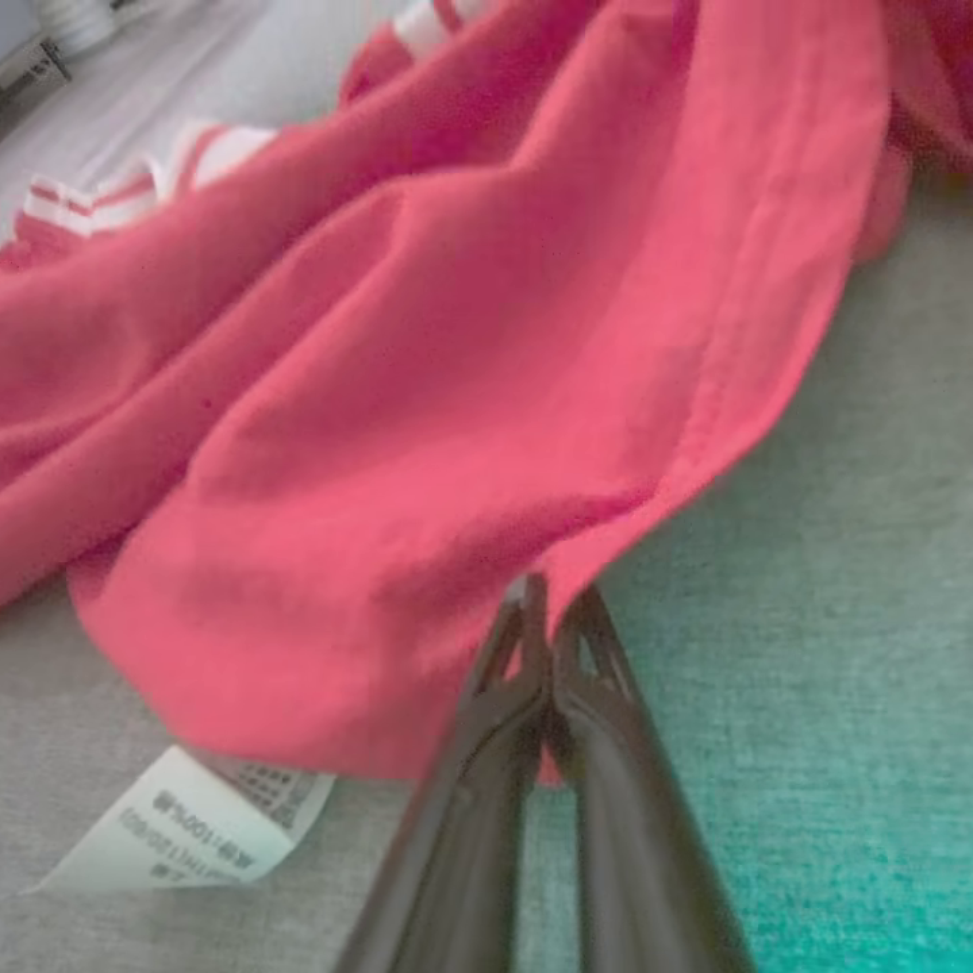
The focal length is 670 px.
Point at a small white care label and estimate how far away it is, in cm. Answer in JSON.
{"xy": [214, 815], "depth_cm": 10.3}
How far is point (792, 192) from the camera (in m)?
0.107
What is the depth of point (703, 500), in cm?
12.2
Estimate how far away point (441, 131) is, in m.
0.128
